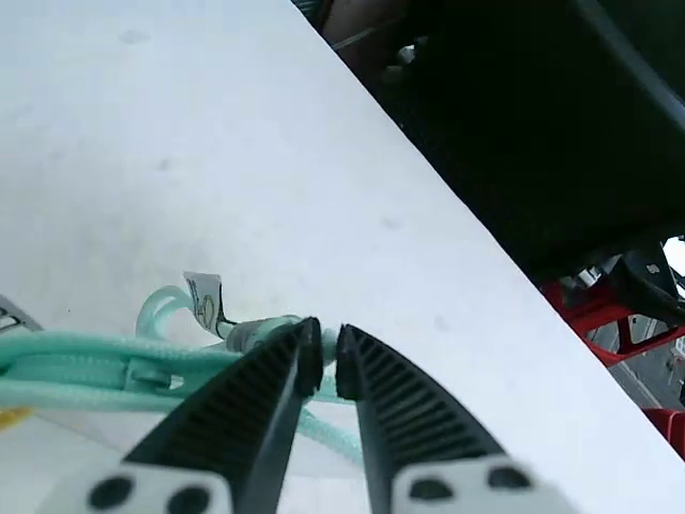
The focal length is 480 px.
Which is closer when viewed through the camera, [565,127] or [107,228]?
[107,228]

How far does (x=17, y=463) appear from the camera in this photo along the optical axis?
25.7 cm

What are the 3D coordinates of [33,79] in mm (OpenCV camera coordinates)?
(-227, -127, 344)

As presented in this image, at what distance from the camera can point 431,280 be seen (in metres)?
0.457

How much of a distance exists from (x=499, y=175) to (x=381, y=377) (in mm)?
740

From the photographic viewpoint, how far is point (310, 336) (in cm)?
12.7

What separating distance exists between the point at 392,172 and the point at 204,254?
0.221 m

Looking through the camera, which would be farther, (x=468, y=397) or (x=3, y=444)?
(x=468, y=397)

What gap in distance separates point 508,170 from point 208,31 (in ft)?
1.677

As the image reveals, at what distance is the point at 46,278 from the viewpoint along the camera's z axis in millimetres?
299

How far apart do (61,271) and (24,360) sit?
195 millimetres

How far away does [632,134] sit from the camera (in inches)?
24.12

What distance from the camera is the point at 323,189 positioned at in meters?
0.439

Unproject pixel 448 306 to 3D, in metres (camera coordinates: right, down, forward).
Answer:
(0.091, 0.047, 0.454)

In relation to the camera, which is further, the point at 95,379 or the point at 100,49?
the point at 100,49

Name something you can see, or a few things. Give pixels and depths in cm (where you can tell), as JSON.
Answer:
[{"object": "small white tag", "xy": [203, 297]}, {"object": "zipper", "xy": [95, 359], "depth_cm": 13.7}, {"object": "red chair", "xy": [595, 315]}]

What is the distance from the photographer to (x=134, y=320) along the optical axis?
315 millimetres

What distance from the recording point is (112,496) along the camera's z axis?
0.234 ft
